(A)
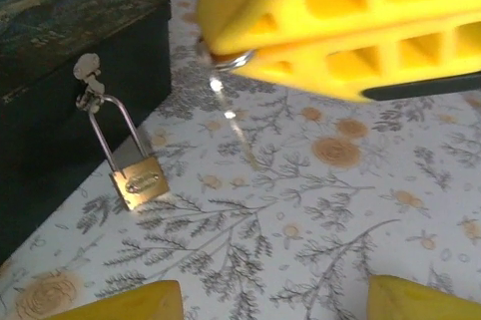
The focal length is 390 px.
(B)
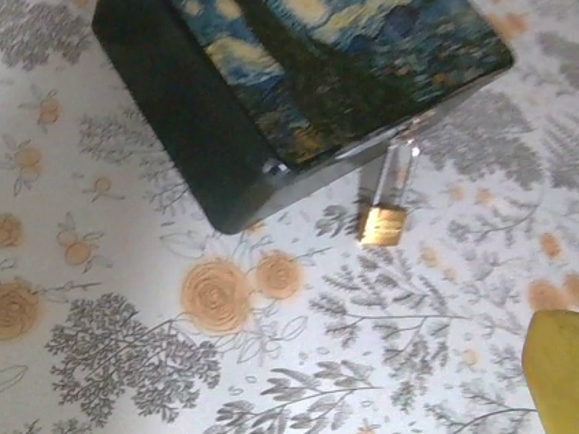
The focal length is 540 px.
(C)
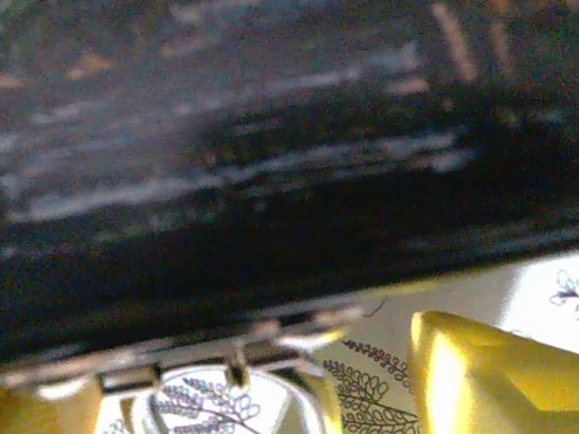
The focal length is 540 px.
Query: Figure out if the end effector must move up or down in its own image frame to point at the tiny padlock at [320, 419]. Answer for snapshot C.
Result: down
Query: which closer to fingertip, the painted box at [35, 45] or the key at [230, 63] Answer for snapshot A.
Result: key
